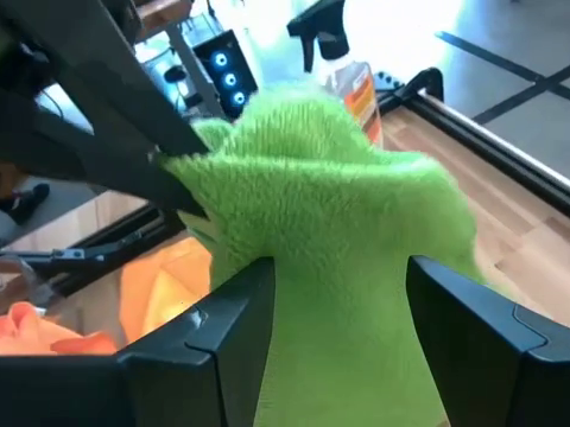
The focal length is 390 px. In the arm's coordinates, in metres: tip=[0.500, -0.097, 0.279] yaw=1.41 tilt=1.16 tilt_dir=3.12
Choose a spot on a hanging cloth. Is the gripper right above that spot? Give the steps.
Hanging cloth: pixel (327, 189)
Where the gripper would land: (353, 284)
Gap right in the image ≈ 0.000 m
Gap up in the image ≈ 0.011 m
Image right, in the arm's axes = (cos(yaw), sin(yaw)) = (cos(1.41), sin(1.41)) = (0.160, 0.987)
Image up, in the arm's axes = (-sin(yaw), cos(yaw)) = (-0.987, 0.160)
Move = gap right * image right + gap up * image up = 0.000 * (0.160, 0.987) + 0.011 * (-0.987, 0.160) = (-0.011, 0.002) m
Goal = tip + move = (0.500, -0.097) + (-0.011, 0.002) = (0.489, -0.095) m
Length of the move = sqrt((-0.011)^2 + 0.002^2) = 0.011 m
Lined up (within 0.02 m)? 0.011 < 0.02, so yes
